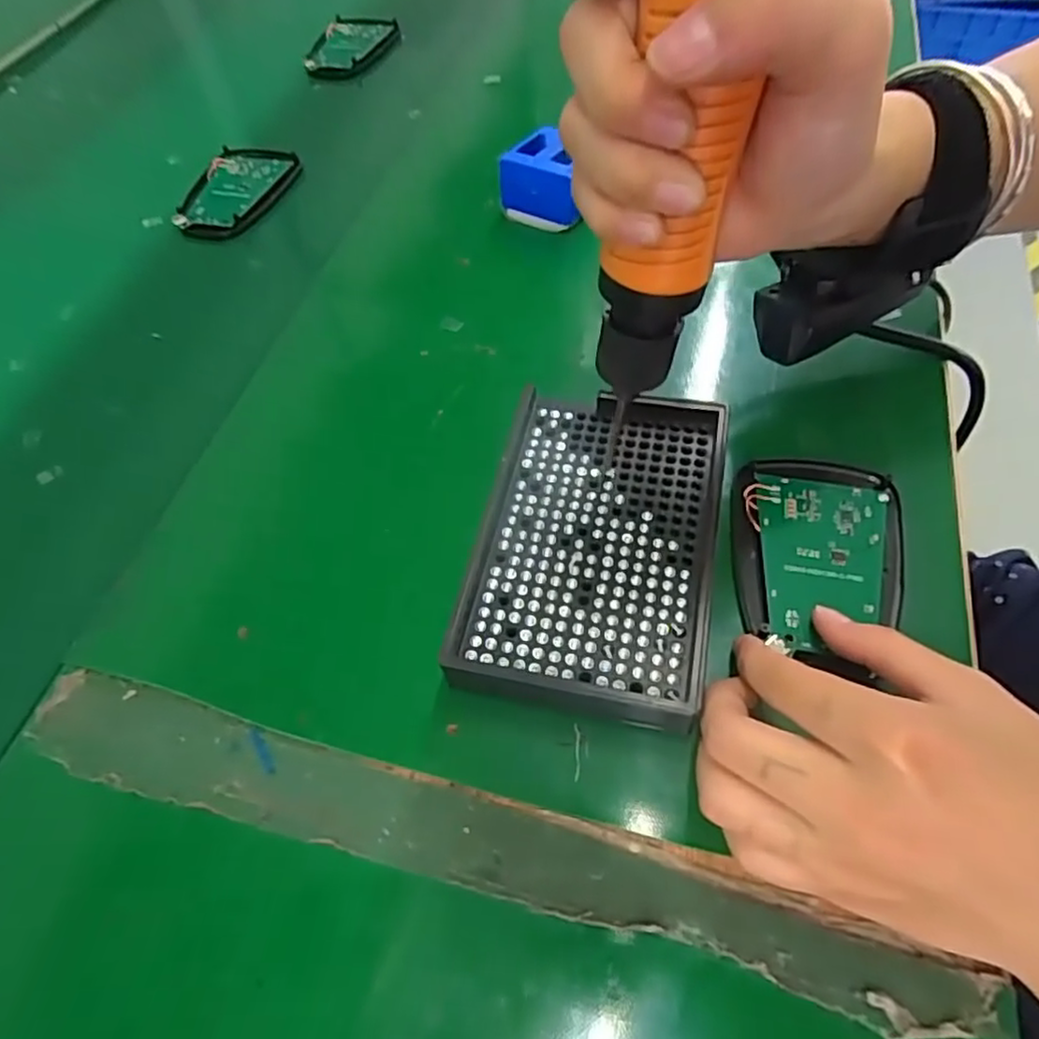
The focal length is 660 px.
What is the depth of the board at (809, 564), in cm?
26.1
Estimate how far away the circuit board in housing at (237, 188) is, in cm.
44.9
